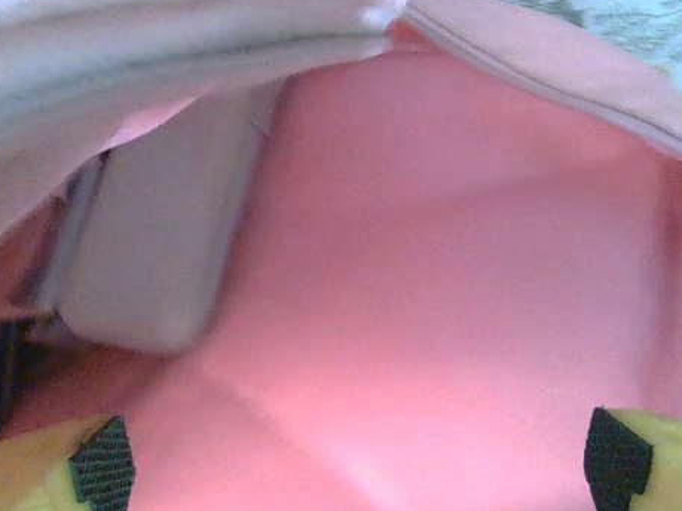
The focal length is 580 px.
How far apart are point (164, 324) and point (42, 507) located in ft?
0.511

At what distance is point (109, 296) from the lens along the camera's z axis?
9.11 inches

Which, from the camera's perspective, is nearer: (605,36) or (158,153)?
(158,153)

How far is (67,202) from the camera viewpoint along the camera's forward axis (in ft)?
0.801

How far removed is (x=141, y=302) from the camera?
228 mm

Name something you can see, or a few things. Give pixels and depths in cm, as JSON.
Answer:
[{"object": "pale grey flat panel", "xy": [152, 248], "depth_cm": 23.2}]

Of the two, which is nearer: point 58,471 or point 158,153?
point 58,471

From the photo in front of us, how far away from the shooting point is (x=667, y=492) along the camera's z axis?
0.238ft

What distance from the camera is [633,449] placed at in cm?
8.1

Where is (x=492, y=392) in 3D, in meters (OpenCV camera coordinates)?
(0.056, 0.050, 0.215)

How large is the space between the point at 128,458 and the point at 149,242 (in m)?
0.147

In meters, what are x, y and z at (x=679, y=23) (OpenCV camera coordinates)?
(0.180, -0.123, 0.295)

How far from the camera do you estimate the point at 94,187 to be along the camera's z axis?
246 millimetres

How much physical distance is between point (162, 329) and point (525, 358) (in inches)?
5.41

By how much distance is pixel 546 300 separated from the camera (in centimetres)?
22.4

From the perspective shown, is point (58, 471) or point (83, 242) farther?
point (83, 242)

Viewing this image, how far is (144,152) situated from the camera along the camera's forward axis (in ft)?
0.799
